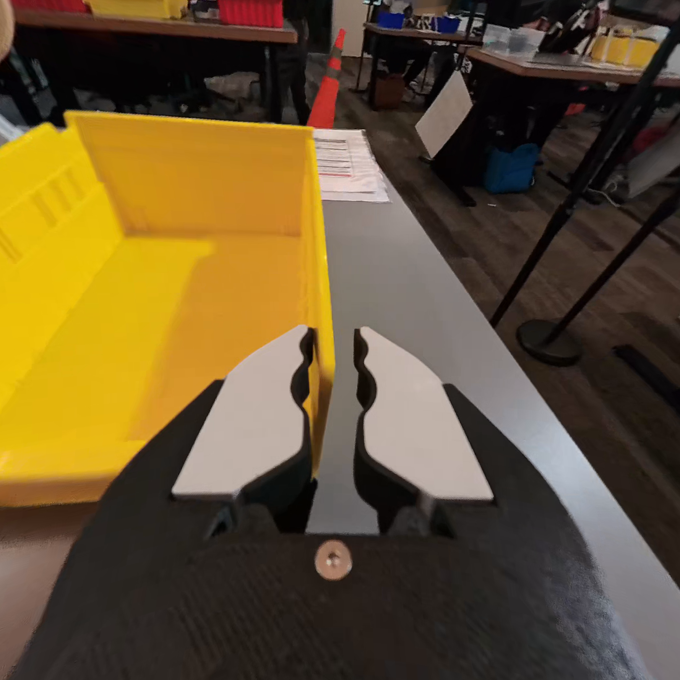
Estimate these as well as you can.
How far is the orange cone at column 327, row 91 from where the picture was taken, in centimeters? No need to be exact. The estimated depth of the orange cone at column 327, row 91 from the camera is 245 cm.
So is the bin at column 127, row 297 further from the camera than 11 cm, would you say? yes
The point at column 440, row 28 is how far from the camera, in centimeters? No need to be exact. The range from the camera to the point at column 440, row 28 is 334 cm.
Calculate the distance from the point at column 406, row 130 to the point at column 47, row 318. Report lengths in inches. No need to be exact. The actual distance between the point at column 406, row 130 and the point at column 47, row 318 is close to 150 in.
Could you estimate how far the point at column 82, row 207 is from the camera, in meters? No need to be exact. The distance between the lens and the point at column 82, row 207 is 0.26 m.
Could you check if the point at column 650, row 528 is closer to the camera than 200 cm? yes
